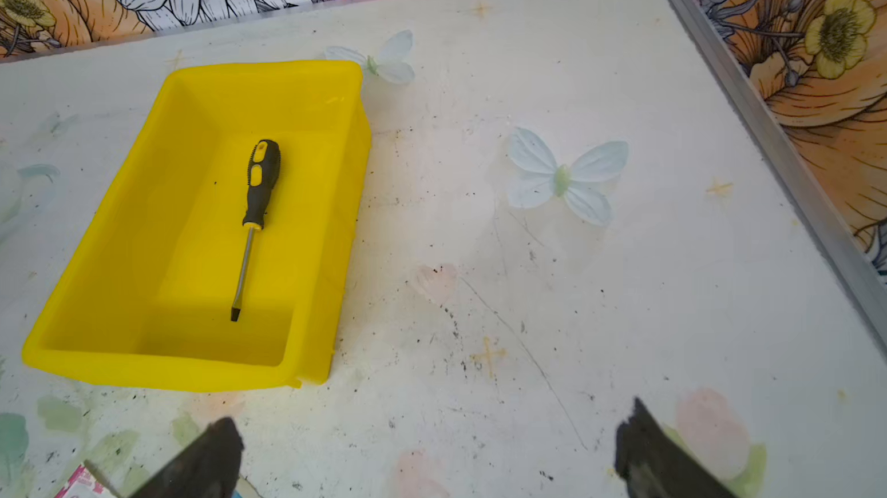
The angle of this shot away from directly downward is 24°.
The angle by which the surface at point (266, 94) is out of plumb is 3°.
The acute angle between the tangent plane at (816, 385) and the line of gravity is 90°.
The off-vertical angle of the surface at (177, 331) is 89°.
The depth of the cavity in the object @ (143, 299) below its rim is 2.8in.
